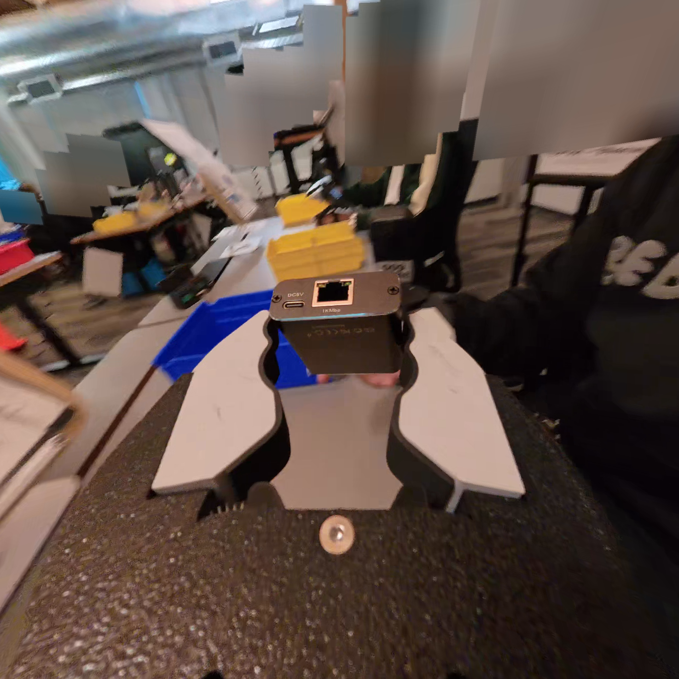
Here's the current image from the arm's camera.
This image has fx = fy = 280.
Query: depth from camera for the blue bin near [216, 330]
Roughly is fine. Reply in plain English.
Result: Its depth is about 64 cm.
Query: Tell me the distance from the viewpoint to the spot at pixel [357, 623]. Roughly is fine. Reply in plain English.
Result: The spot at pixel [357, 623] sits about 4 cm away.
Query: What's the depth to the small dark switch near [340, 323]? Roughly is fine. Reply in plain English.
Result: It's 11 cm away.
Query: Compare the depth of the spot at pixel [410, 415] and the spot at pixel [479, 227]. Which is farther? Reply in plain English.
Result: That's the spot at pixel [479, 227].
